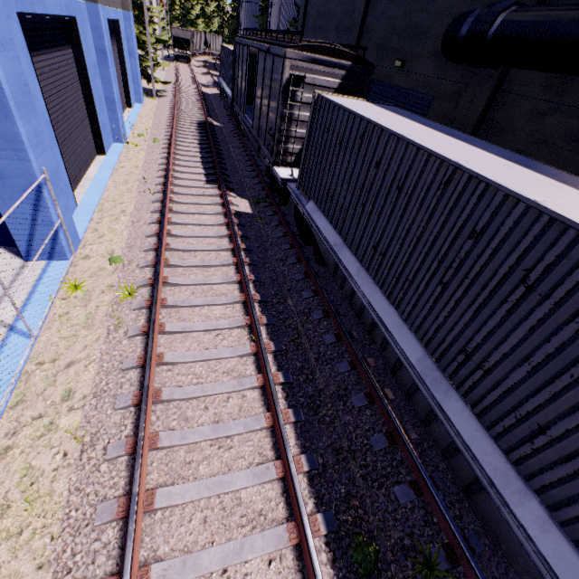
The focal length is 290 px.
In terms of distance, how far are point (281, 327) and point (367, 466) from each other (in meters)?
3.18

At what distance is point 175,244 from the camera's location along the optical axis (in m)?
8.30

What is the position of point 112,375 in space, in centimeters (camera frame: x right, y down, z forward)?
(-316, 155, 518)

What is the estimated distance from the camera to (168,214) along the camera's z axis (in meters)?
9.70

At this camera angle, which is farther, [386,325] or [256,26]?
[256,26]

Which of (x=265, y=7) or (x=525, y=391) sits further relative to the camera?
(x=265, y=7)

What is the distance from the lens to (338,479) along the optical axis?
14.8 ft

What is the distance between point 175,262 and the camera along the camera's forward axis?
767 cm

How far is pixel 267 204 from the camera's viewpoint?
11586mm

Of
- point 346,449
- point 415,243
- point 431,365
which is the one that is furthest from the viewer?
point 346,449

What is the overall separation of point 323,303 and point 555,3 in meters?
8.63

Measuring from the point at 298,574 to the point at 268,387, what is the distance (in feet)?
8.15

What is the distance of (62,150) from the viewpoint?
9195 mm

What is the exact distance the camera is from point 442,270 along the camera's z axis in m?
4.12

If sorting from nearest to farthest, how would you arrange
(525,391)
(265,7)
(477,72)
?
(525,391)
(477,72)
(265,7)

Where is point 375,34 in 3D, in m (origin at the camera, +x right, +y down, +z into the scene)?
(3.78, -11.13, 12.66)

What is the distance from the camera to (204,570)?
345 cm

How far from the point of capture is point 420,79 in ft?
34.2

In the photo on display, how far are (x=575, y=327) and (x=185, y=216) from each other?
9861 mm

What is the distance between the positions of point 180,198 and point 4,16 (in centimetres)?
598

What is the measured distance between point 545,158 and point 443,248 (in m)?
5.49

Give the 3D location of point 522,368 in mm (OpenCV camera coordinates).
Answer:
(2530, 860, 3145)

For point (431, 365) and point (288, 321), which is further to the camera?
point (288, 321)
